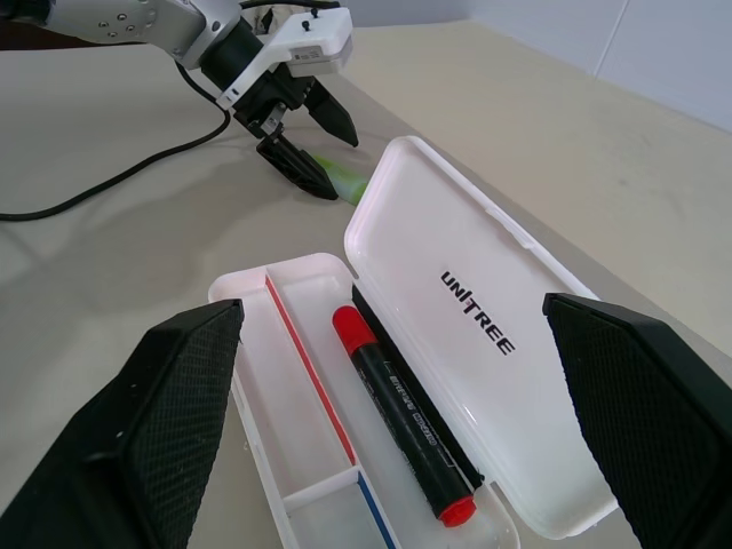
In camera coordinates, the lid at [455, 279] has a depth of 22.4 centimetres.
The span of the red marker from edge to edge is 1.7 centimetres.
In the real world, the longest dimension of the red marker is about 12.5 centimetres.
